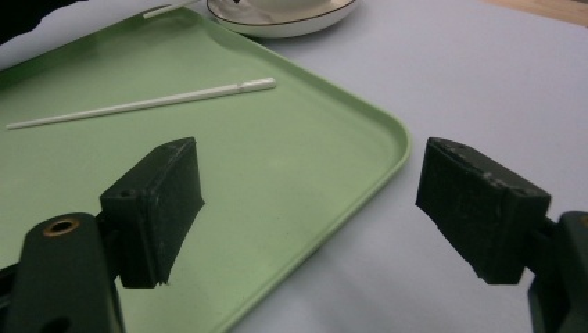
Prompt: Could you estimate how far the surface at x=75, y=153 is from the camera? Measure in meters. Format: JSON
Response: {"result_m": 0.243}

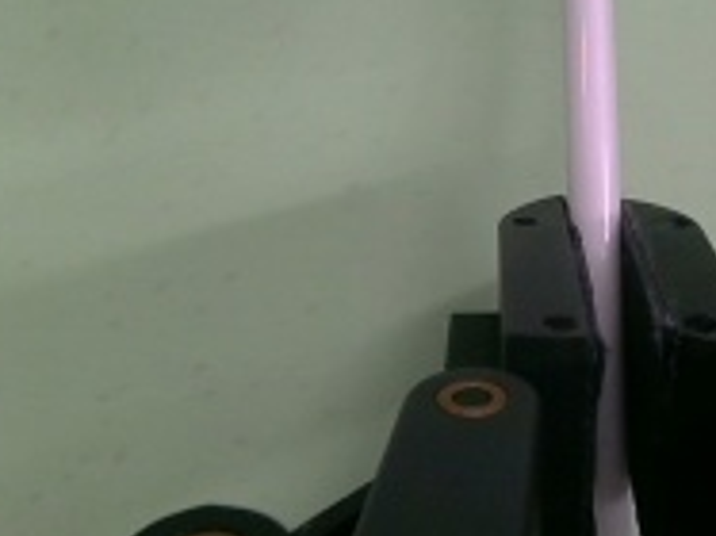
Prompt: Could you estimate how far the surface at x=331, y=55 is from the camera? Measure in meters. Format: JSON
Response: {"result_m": 0.119}

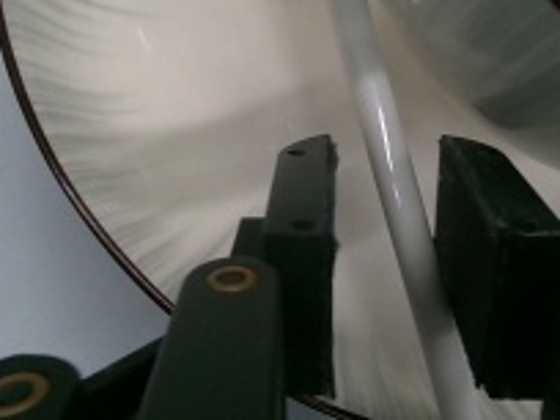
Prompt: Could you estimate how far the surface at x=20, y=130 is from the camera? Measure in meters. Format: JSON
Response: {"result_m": 0.122}

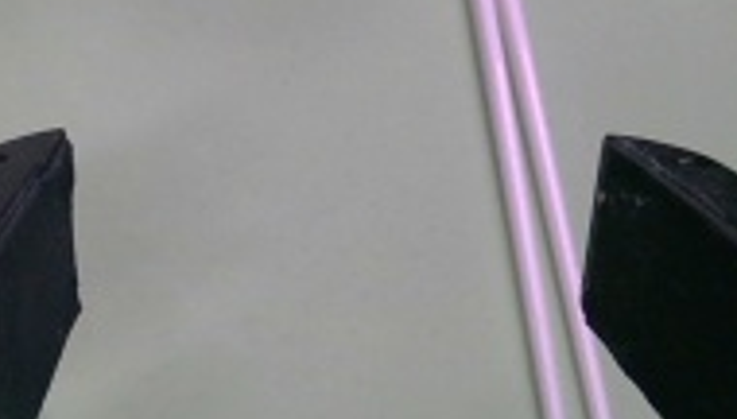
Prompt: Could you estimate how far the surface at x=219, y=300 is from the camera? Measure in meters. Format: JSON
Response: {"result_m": 0.187}

